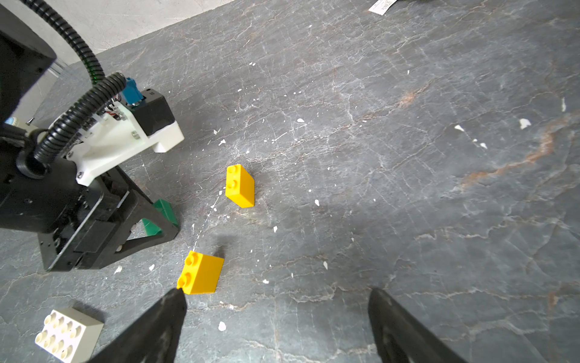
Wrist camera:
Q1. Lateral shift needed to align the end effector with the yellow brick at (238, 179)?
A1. 4.2 centimetres to the left.

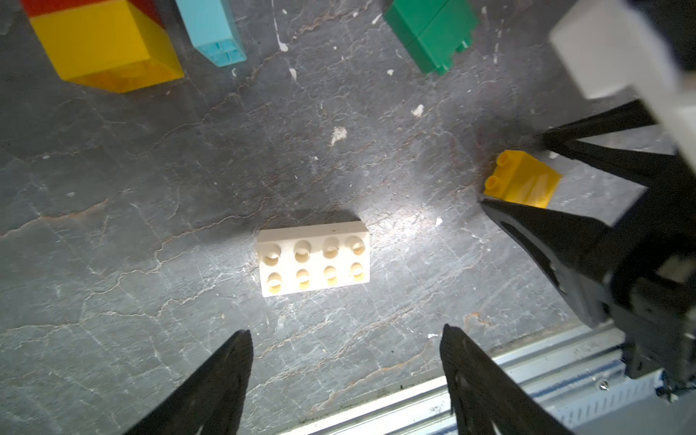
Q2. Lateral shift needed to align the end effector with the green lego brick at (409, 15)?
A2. 3.2 centimetres to the right.

